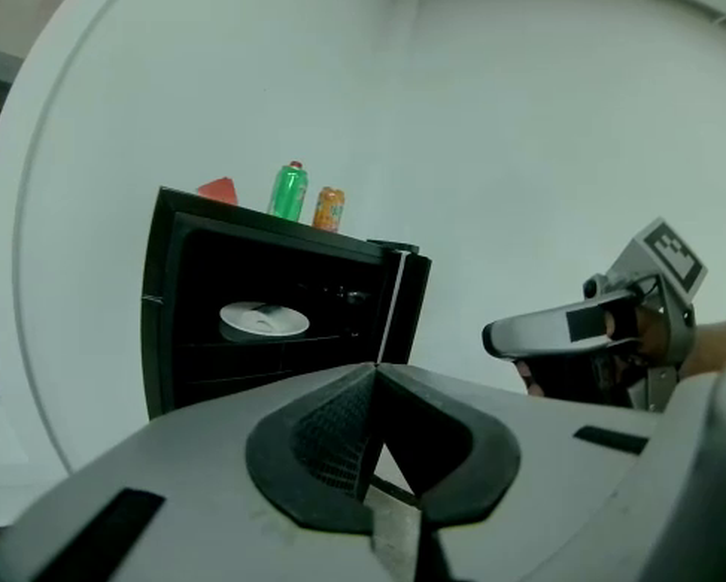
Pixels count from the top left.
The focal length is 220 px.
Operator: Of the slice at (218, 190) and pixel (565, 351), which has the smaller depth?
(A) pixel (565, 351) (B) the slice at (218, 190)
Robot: A
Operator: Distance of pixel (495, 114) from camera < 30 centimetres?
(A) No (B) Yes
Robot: A
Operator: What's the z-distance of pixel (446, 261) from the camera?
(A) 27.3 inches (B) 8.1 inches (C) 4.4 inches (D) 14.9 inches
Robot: A
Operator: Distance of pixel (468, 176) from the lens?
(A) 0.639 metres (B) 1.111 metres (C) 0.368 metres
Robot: A
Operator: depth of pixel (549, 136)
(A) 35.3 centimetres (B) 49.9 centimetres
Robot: B
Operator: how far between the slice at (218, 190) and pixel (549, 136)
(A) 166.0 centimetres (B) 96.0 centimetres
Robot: B
